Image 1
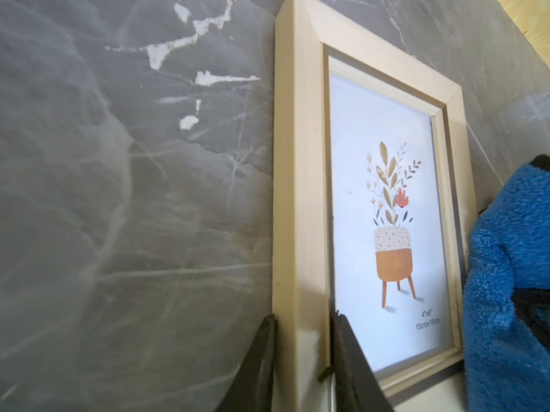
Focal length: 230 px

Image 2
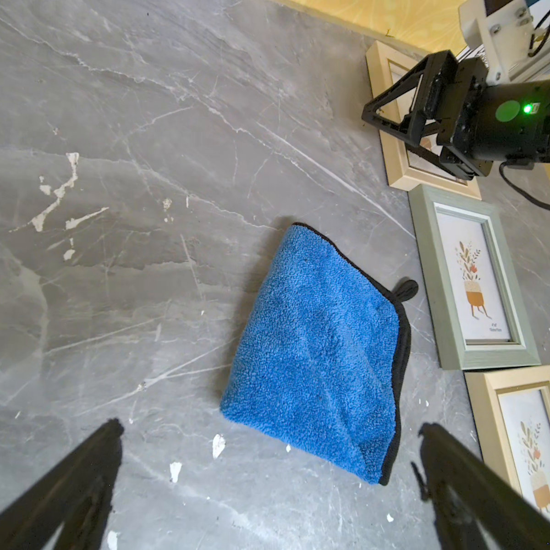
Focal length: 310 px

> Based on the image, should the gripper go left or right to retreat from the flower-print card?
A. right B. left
B.
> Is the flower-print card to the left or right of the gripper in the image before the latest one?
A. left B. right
B.
